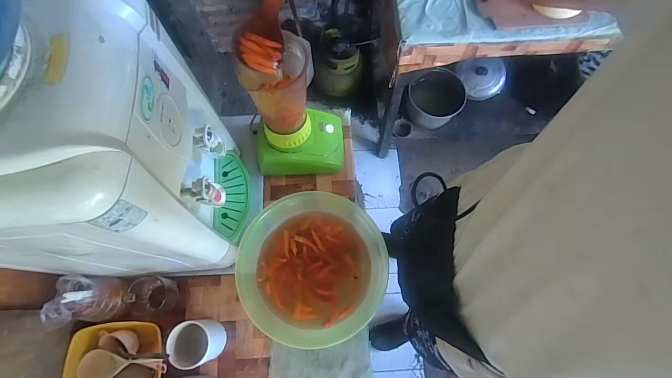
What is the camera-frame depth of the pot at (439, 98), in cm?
151.8
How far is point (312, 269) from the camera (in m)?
0.666
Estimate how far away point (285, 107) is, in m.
0.637
